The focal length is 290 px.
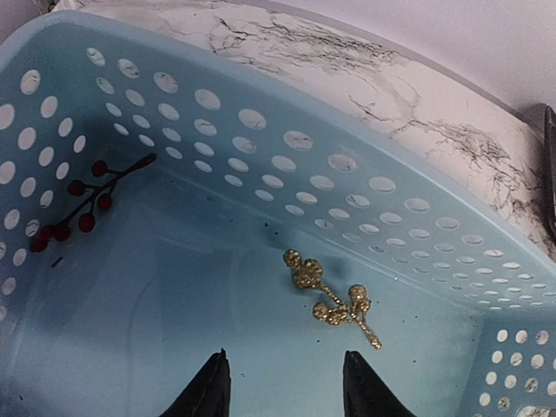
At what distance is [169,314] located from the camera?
125mm

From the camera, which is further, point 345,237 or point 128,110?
point 345,237

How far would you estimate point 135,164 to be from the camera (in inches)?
5.24

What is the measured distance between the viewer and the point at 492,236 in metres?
0.088

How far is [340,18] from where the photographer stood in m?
0.219

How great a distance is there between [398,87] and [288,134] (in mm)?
168

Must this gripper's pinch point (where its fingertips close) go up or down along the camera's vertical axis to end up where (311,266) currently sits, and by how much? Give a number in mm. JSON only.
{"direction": "up", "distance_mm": 28}

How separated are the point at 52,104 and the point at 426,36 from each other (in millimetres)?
301

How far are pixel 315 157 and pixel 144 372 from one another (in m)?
0.122

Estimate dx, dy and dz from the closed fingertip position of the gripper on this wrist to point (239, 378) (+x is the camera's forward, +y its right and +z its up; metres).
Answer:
(0.032, -0.022, -0.026)

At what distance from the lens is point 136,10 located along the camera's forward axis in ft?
0.543

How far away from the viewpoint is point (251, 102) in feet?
0.253

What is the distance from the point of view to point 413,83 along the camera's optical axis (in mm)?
211

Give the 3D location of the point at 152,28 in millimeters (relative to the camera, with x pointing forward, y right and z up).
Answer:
(164, -93, 131)

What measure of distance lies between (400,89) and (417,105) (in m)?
0.019

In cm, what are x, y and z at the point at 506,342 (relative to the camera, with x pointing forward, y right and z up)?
(14.0, 14.6, -8.4)

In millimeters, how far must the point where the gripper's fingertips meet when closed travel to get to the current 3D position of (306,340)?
46

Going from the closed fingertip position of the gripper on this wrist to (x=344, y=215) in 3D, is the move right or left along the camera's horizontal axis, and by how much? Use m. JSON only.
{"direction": "right", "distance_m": 0.024}

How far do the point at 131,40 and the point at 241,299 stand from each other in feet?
0.380

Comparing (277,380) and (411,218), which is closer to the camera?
(411,218)

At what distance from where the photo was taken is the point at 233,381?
0.406 feet

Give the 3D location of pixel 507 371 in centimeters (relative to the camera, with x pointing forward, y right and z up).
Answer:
(12.9, 14.1, -9.9)

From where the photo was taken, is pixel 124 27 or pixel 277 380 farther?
pixel 277 380

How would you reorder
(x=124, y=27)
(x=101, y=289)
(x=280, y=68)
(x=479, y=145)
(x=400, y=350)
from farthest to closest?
(x=479, y=145) → (x=280, y=68) → (x=400, y=350) → (x=101, y=289) → (x=124, y=27)

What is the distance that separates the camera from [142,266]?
0.127 m

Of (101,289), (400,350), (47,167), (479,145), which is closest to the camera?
(47,167)

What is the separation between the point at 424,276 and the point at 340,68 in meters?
0.153
